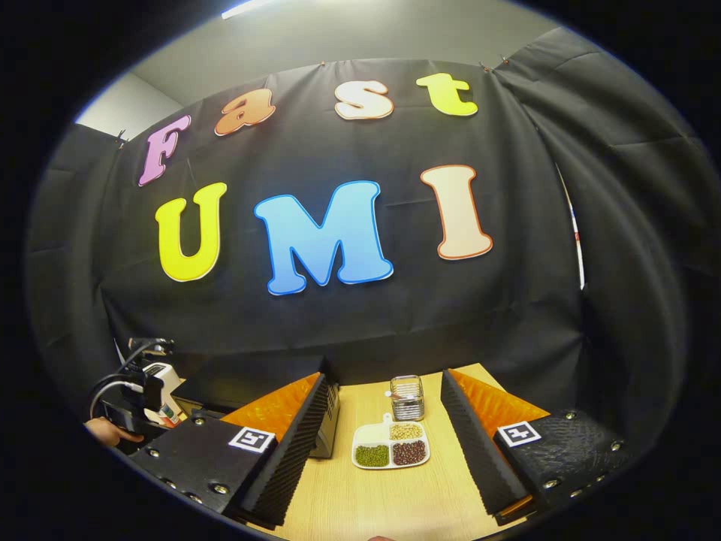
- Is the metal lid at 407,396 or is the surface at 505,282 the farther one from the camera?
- the surface at 505,282
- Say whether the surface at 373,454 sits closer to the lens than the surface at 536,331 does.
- yes
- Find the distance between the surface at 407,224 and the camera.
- around 61.1 cm
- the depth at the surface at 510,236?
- around 60.7 cm
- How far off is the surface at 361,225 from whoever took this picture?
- around 60.7 cm
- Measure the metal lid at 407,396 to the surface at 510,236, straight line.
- around 57.4 cm
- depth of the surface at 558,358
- around 56.4 cm
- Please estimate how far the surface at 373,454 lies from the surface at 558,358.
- around 70.1 cm
